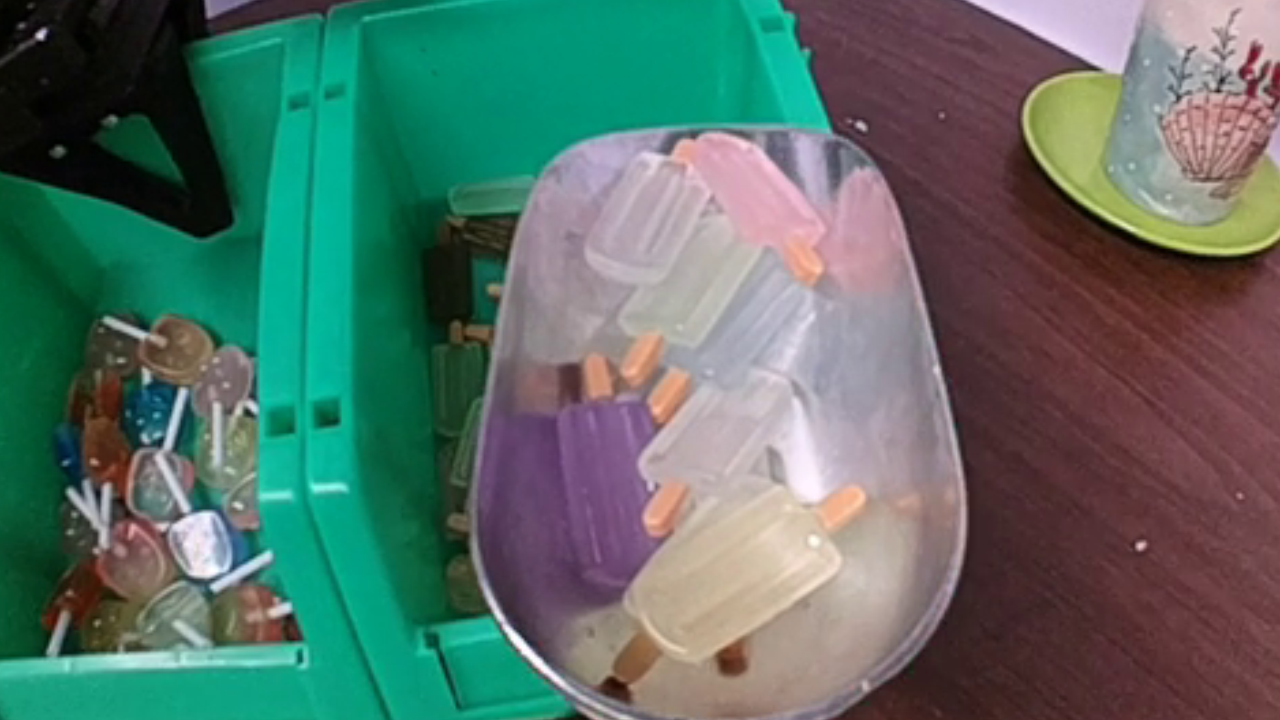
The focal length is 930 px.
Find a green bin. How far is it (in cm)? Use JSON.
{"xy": [451, 85], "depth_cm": 25.8}
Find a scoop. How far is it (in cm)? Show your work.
Location: (869, 435)
Opposite edges: (473, 535), (964, 535)
Size in the image = 964 − 473 = 491 px
Actual size ≈ 5.6 cm
Distance = focal length × actual size ÷ size in the image = 930 × 5.6 ÷ 491 = 10.6 cm
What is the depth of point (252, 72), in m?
0.232
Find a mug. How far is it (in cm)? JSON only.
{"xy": [1237, 45], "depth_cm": 33.7}
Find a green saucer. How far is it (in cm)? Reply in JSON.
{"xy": [1068, 113], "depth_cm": 46.2}
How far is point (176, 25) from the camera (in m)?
0.218
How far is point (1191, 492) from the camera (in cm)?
30.6
